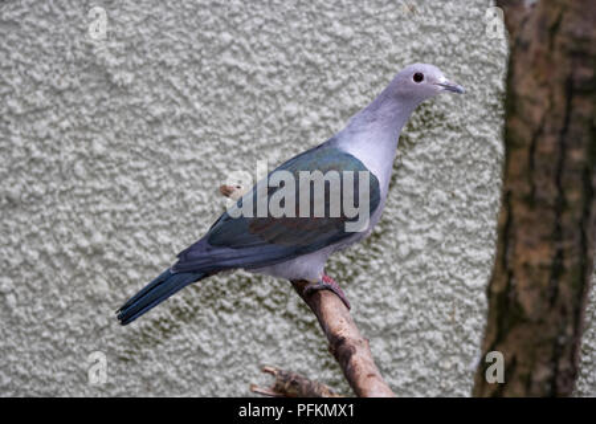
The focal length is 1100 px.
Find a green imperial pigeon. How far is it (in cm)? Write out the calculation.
Location: (302, 204)
Endpoints: (122, 323), (458, 85)
Size in the image = sqrt((458 - 122)^2 + (323 - 85)^2) = 412 px
True size ≈ 42.0 cm
Depth = focal length * true size / size in the image = 1100 * 42.0 / 412 = 112.1 cm
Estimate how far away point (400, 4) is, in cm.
134.2
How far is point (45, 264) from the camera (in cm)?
138.1
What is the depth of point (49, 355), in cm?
138.2
